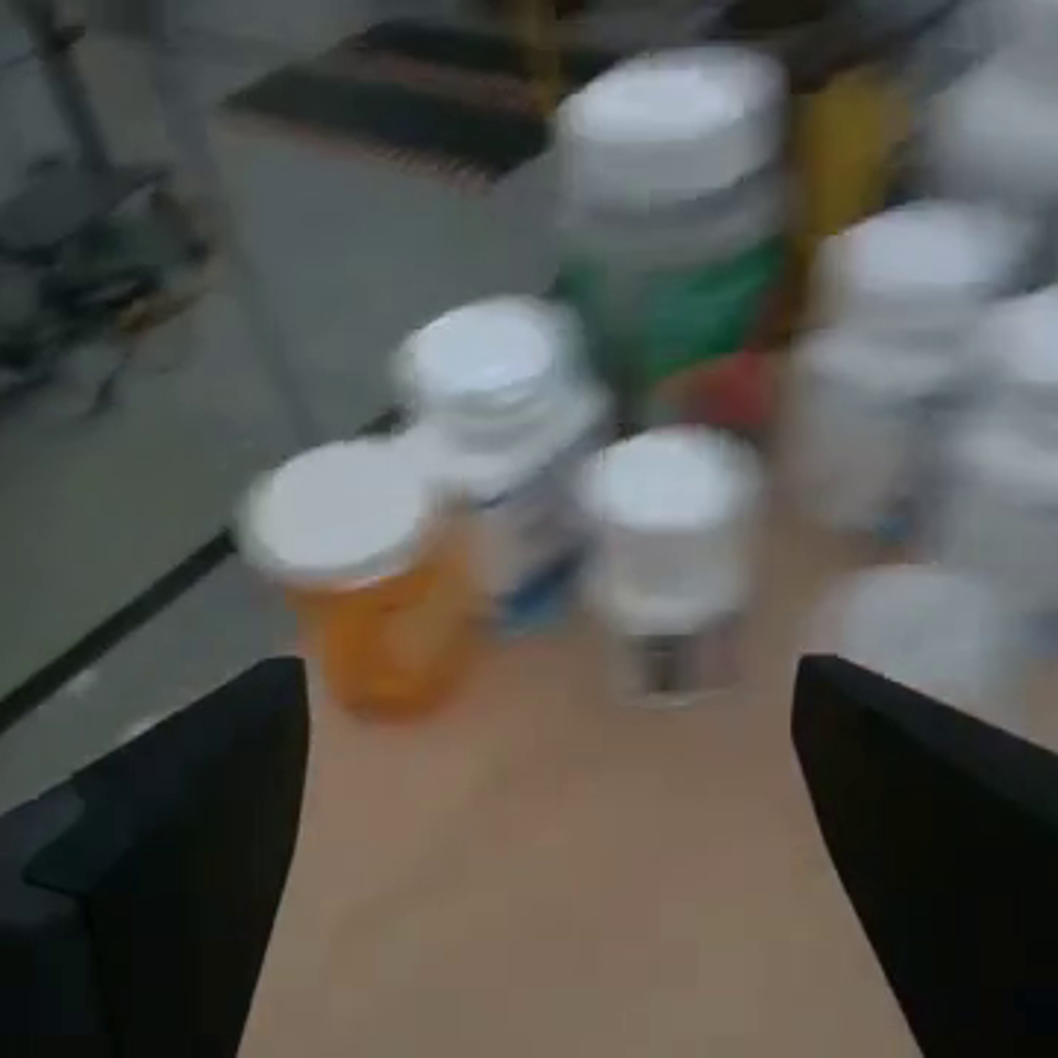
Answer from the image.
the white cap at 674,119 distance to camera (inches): 9.2
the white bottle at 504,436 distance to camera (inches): 8.9
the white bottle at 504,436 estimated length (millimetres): 76
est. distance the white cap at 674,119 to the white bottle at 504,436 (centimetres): 9.0
